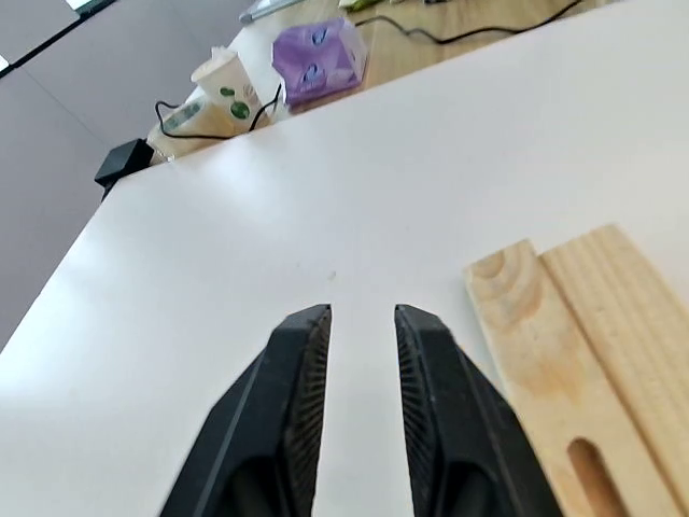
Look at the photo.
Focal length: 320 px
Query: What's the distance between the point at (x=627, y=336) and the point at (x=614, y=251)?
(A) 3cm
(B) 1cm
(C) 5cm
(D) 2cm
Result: (C) 5cm
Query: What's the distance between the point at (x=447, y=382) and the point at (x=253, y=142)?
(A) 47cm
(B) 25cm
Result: (A) 47cm
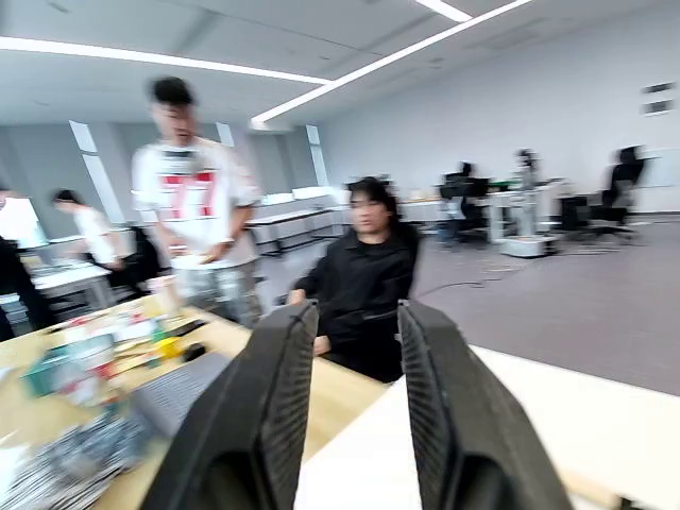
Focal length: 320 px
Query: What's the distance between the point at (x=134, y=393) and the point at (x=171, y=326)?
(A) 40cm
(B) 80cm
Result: (A) 40cm
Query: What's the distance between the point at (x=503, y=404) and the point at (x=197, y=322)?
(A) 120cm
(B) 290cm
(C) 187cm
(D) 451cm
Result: (A) 120cm
